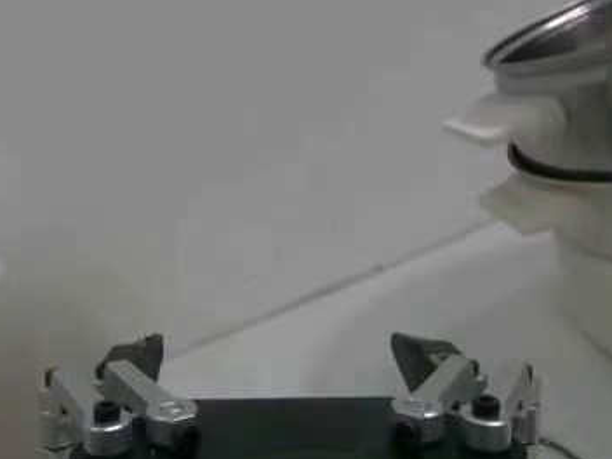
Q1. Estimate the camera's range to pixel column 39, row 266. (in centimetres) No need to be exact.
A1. 66

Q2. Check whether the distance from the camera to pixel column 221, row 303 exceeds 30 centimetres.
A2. yes

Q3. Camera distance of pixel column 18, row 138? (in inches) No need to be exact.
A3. 25

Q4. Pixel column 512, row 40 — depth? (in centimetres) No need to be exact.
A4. 44

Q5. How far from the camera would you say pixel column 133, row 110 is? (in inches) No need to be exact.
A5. 25

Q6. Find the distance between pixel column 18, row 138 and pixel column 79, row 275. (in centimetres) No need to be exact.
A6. 18

